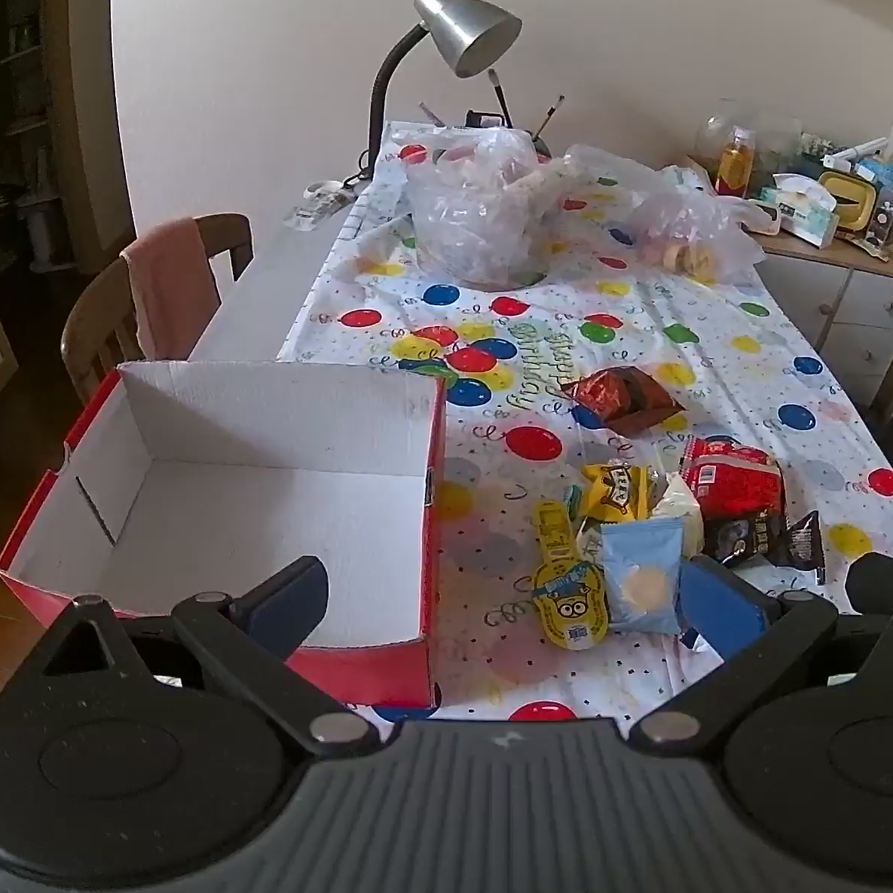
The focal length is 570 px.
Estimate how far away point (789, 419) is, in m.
0.579
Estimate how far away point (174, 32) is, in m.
0.796
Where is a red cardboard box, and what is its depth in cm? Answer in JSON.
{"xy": [270, 483], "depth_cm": 44.4}
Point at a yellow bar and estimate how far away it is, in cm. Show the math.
Location: (613, 489)
Edge pixels: (585, 492), (647, 496)
Apparent size = √((647 − 585)² + (496 − 492)²) = 62 px
True size ≈ 5.0 cm
Distance from the camera = focal length × true size ÷ apparent size = 570 × 5.0 ÷ 62 = 46.0 cm
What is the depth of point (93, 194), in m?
1.991
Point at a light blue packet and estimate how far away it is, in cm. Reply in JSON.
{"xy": [643, 572], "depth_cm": 36.9}
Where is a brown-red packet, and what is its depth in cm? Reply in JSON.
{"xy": [618, 395], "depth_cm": 50.6}
